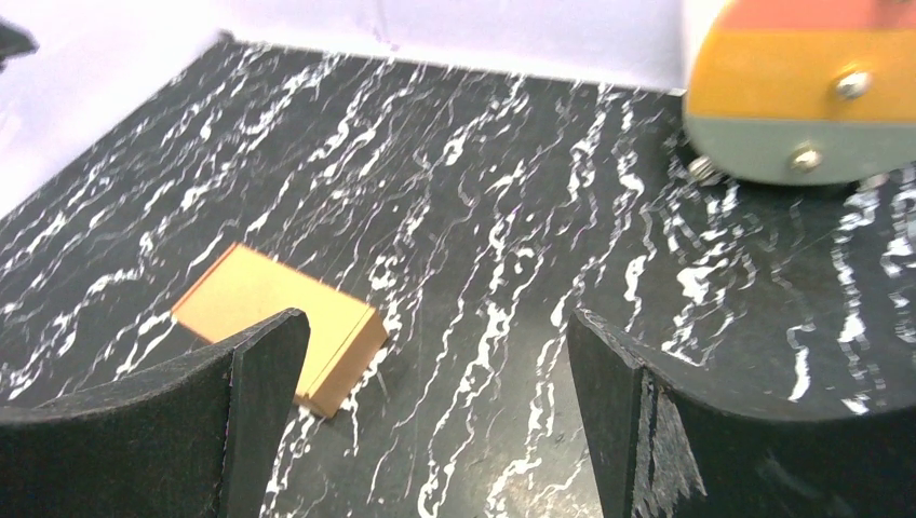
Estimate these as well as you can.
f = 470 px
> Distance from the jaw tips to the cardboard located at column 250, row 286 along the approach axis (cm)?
About 18.7 cm
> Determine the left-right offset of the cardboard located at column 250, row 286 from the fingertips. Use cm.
Left by 18.7 cm
